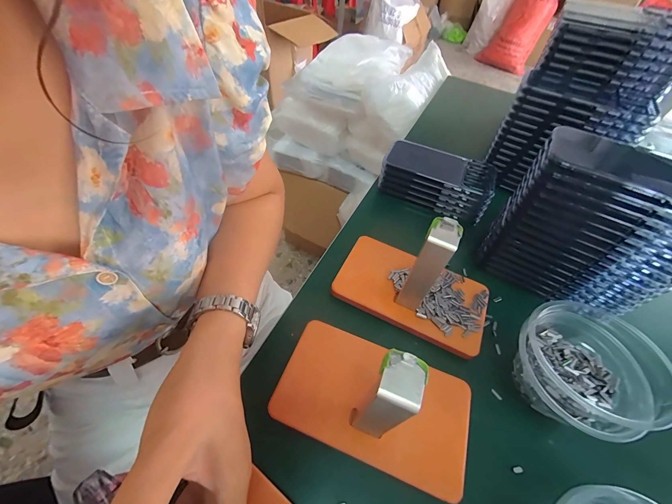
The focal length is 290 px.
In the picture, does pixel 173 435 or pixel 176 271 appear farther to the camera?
pixel 176 271

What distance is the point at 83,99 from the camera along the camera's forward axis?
5.91 inches

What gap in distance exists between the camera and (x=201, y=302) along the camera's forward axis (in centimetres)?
22.8

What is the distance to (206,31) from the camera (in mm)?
187

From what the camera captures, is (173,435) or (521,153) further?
(521,153)

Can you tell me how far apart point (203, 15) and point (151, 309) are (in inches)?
8.35

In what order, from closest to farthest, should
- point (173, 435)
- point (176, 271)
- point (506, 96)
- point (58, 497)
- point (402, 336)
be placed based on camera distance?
point (173, 435)
point (176, 271)
point (402, 336)
point (58, 497)
point (506, 96)

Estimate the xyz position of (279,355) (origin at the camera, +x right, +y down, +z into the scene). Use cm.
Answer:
(-5.9, 10.7, 30.2)

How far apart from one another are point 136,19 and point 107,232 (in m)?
0.126

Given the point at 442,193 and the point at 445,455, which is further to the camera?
the point at 442,193

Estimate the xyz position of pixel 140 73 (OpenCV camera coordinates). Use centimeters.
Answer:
(-10.5, -9.6, 15.7)

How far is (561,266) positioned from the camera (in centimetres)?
32.4

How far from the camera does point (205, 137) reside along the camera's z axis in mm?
221

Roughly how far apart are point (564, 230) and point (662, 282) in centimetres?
9.6

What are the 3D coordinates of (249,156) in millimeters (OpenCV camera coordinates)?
(-74, -82, 251)

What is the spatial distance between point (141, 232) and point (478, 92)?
36.20 inches

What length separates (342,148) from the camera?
32.77 inches

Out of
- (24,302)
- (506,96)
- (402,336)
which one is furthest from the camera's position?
(506,96)

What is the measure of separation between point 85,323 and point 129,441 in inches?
10.98

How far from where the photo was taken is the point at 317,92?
758 mm

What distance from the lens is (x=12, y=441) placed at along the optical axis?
2.519ft

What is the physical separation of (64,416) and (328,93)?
0.800 meters

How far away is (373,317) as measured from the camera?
1.111 ft
